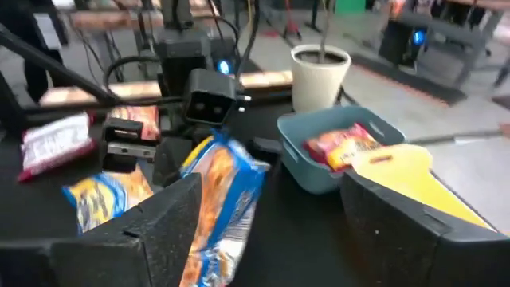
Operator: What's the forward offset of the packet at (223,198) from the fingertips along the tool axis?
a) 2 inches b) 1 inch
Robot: a
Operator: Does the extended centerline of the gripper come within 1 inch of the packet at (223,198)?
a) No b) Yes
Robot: a
